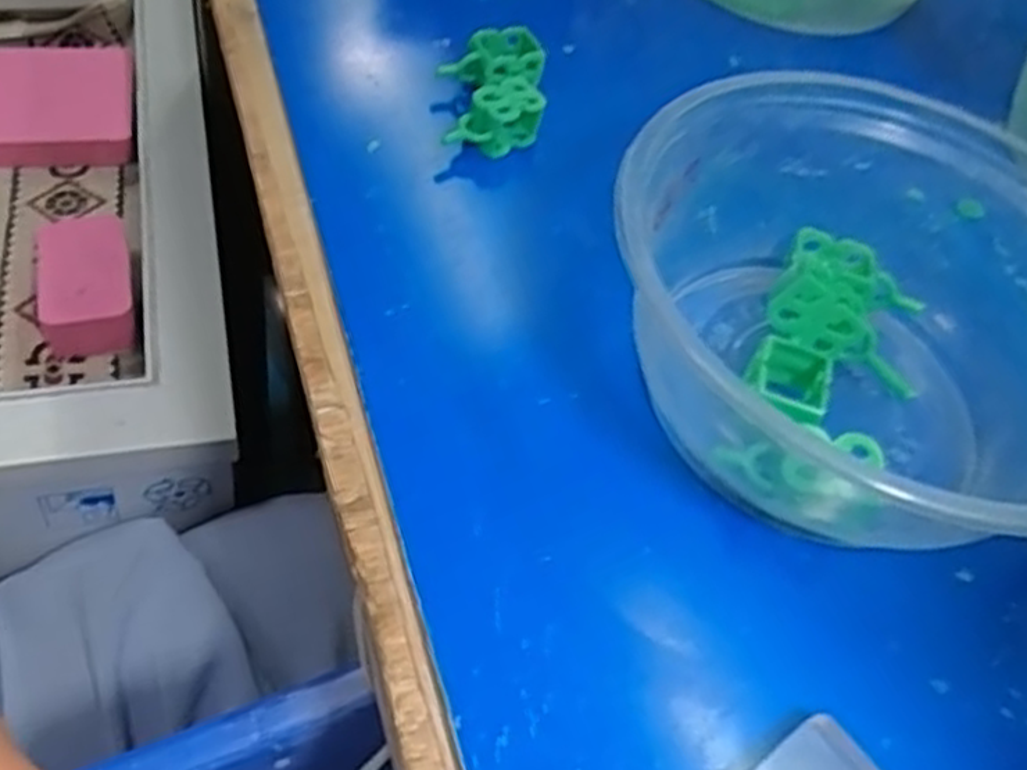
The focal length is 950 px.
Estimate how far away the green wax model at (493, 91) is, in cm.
33.3
